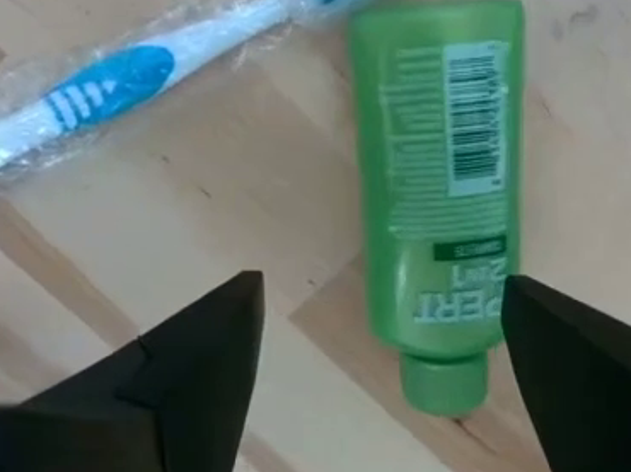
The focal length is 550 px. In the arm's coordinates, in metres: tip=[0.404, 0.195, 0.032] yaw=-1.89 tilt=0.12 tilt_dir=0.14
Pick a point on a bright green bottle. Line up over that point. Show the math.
Bright green bottle: at (442, 200)
Going straight down, the gripper lands at: (382, 261)
Offset right in the image ≈ 0.014 m
Offset up in the image ≈ 0.016 m
Image right, in the arm's axes = (cos(yaw), sin(yaw)) = (cos(-1.89), sin(-1.89)) = (-0.314, -0.949)
Image up, in the arm's axes = (-sin(yaw), cos(yaw)) = (0.949, -0.314)
Move = offset right * image right + offset up * image up = 0.014 * (-0.314, -0.949) + 0.016 * (0.949, -0.314) = (0.011, -0.018) m
Target = tip + move = (0.404, 0.195) + (0.011, -0.018) = (0.415, 0.177) m
Length of the move = sqrt(0.011^2 + (-0.018)^2) = 0.021 m
Lined up before the move (within 0.02 m)? 0.021 >= 0.02, so no
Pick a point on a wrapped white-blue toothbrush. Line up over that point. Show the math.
Wrapped white-blue toothbrush: at (127, 72)
Going straight down, the gripper lands at: (382, 261)
Offset right in the image ≈ -0.061 m
Offset up in the image ≈ 0.043 m
Image right, in the arm's axes = (cos(yaw), sin(yaw)) = (cos(-1.89), sin(-1.89)) = (-0.314, -0.949)
Image up, in the arm's axes = (-sin(yaw), cos(yaw)) = (0.949, -0.314)
Move = offset right * image right + offset up * image up = -0.061 * (-0.314, -0.949) + 0.043 * (0.949, -0.314) = (0.060, 0.044) m
Target = tip + move = (0.404, 0.195) + (0.060, 0.044) = (0.464, 0.239) m
Length of the move = sqrt(0.060^2 + 0.044^2) = 0.074 m
Lined up before the move (within 0.02 m)? 0.074 >= 0.02, so no
